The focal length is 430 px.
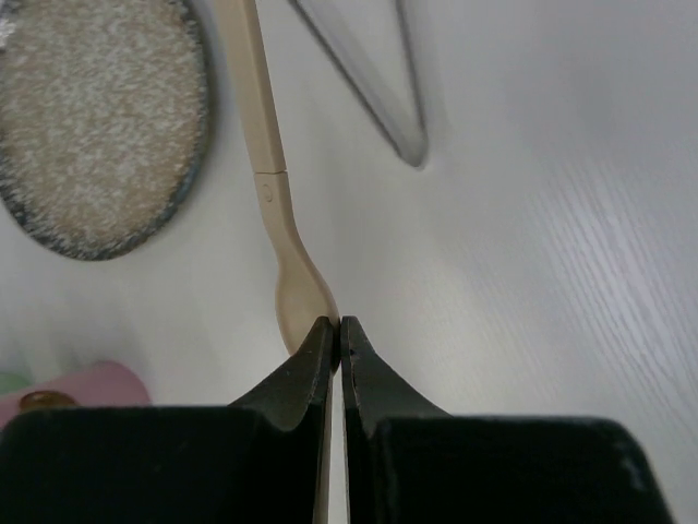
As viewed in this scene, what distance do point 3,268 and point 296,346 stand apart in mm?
468

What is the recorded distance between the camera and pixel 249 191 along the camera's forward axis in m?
0.351

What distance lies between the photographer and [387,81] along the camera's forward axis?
307 millimetres

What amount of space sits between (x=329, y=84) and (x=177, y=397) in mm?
306

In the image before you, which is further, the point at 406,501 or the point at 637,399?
the point at 637,399

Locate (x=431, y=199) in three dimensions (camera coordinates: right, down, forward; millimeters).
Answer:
(59, -47, 304)

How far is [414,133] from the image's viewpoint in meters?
0.303

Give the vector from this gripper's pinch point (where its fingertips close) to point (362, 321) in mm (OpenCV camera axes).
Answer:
(14, 23, 179)

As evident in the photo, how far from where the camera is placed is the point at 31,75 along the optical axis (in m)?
0.412

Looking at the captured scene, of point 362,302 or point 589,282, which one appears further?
point 362,302

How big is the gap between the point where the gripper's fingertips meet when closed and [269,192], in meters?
0.051

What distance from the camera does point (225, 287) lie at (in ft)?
1.203

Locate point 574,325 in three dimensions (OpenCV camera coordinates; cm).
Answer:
(14.9, 4.0, 28.0)

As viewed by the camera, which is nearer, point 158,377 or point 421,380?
point 421,380

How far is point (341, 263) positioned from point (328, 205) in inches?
1.79

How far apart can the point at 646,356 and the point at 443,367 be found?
0.421 feet

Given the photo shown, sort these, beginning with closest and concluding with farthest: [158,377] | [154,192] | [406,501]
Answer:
[406,501]
[154,192]
[158,377]

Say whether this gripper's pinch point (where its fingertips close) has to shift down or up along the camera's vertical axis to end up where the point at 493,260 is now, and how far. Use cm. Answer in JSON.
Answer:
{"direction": "up", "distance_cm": 2.4}

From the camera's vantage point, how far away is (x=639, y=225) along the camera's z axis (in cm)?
26.4

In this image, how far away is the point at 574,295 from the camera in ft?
0.914

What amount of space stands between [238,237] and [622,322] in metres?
0.288

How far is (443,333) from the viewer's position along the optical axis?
0.309 m

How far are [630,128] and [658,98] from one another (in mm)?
21

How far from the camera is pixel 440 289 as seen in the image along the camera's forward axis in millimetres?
307

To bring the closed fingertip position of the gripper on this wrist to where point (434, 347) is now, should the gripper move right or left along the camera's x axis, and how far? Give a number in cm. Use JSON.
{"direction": "right", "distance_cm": 6.6}

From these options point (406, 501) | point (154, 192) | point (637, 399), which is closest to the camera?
point (406, 501)

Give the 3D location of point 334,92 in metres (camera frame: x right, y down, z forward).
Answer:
(-0.011, -0.130, 0.321)
